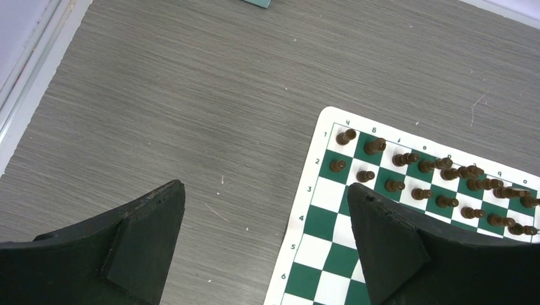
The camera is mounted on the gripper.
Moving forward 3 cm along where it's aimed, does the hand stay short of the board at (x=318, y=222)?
Yes.

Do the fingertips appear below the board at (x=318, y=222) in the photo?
No.

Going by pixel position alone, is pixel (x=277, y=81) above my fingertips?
Yes.

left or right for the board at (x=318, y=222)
Right, no doubt.

